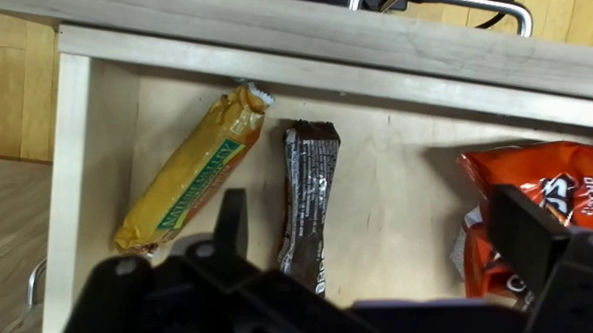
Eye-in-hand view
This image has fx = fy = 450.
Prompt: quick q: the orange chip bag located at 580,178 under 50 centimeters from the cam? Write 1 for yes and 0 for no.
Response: 1

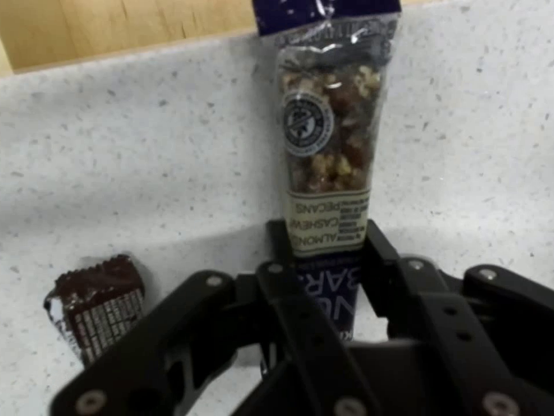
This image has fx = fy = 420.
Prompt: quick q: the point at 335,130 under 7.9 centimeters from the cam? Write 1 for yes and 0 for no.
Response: 0

